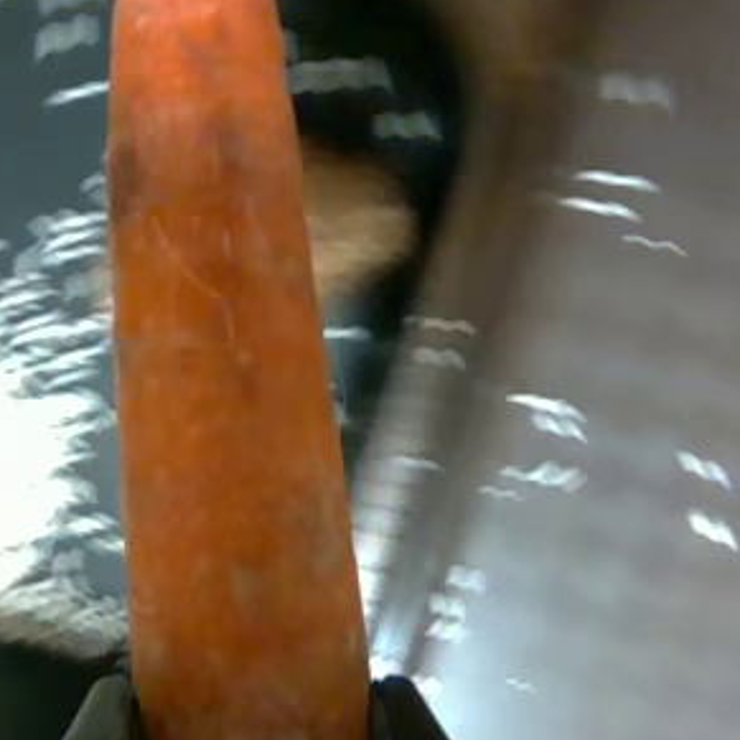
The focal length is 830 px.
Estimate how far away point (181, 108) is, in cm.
7.9
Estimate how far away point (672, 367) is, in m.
0.193
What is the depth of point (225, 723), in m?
0.077
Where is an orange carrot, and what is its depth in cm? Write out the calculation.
Position in the image: (247, 619)
Edges: (123, 436), (333, 424)
Size in pixels = sqrt((333 - 123)**2 + (436 - 424)**2) = 210 px
Real size ~ 2.1 cm
Depth = focal length * real size / size in pixels = 830 * 2.1 / 210 = 8.3 cm
